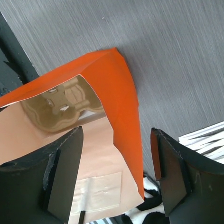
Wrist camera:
Along the gripper's pointing direction, the moulded brown cardboard cup carrier at (x=63, y=103) lies ahead of the fingertips by 0.170 m.
Measured against the claw, the moulded brown cardboard cup carrier at (x=63, y=103) lies left.
